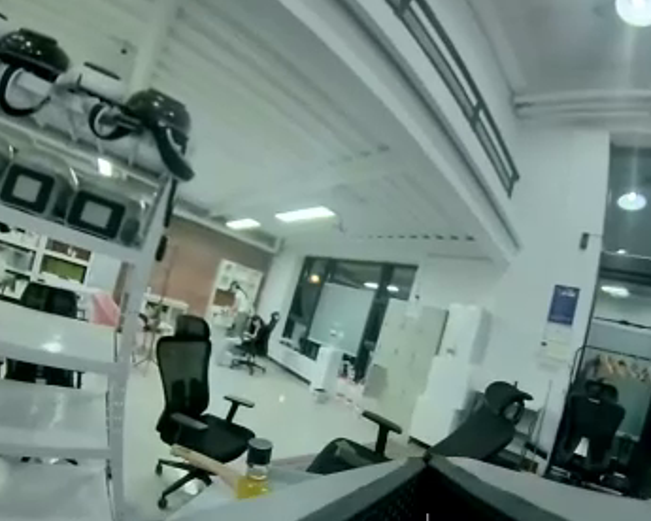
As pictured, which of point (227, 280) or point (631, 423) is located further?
point (227, 280)

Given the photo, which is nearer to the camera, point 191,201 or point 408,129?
point 408,129

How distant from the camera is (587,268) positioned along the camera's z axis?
229.5 cm

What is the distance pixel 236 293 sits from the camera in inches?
221.57

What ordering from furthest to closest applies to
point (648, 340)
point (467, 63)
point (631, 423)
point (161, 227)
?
point (467, 63) → point (648, 340) → point (631, 423) → point (161, 227)

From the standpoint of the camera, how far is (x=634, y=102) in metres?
2.110

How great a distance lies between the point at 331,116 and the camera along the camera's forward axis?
2.344 metres

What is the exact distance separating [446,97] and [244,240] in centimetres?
496.0

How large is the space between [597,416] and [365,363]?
345.3 centimetres

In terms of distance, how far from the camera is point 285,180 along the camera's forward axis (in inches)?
151.66

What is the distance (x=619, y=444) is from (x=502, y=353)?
1.678m

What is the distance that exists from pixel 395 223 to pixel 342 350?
7.752 feet

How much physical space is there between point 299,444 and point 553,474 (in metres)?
2.679

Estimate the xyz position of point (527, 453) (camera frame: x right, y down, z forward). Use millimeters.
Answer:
(1914, 1919, 1920)

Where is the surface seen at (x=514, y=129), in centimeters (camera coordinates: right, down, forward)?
(255.7, -206.4, 348.1)

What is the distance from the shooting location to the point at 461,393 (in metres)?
2.497

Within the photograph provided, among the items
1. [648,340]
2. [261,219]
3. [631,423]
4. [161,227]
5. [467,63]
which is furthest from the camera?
[261,219]

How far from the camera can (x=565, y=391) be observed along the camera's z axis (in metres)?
1.988

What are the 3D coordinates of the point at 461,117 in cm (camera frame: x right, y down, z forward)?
(93.2, -111.3, 192.2)

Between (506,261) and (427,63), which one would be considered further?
(506,261)

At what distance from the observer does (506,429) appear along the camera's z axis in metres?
0.825

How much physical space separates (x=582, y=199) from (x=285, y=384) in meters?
5.183

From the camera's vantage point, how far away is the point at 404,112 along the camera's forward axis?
1.710 metres
